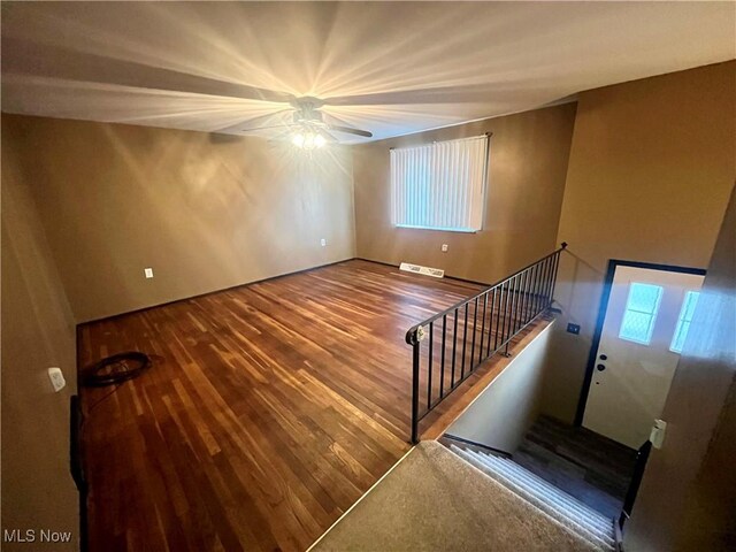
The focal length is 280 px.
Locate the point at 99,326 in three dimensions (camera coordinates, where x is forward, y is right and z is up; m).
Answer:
(3.59, -3.42, -0.64)

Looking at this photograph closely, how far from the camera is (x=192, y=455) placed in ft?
6.00

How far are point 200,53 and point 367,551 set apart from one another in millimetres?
2894

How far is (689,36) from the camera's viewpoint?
1.78 meters

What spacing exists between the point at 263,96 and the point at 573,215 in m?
3.45

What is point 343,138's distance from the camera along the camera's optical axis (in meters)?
4.91

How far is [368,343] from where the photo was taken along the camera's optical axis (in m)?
3.03

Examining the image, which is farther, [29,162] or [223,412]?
[29,162]

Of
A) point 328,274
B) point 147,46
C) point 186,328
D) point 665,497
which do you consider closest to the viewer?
point 665,497

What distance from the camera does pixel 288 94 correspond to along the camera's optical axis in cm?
255

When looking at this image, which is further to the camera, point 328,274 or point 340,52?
point 328,274

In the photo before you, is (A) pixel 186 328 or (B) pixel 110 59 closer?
(B) pixel 110 59

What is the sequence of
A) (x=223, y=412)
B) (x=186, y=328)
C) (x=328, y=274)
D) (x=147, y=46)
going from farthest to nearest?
(x=328, y=274), (x=186, y=328), (x=223, y=412), (x=147, y=46)

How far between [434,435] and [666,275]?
9.12 ft

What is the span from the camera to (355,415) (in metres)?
2.09

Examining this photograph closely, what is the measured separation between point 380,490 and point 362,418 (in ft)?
1.74

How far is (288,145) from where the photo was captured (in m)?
4.89

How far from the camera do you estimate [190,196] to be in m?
4.12

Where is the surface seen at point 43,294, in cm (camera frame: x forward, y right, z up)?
(240, -277, -16)

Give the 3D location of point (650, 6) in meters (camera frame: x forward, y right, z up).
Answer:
(1.44, 1.45, 1.38)

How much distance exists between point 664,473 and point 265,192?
5.24 meters

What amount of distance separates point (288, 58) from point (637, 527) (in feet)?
10.6

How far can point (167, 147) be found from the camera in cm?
383
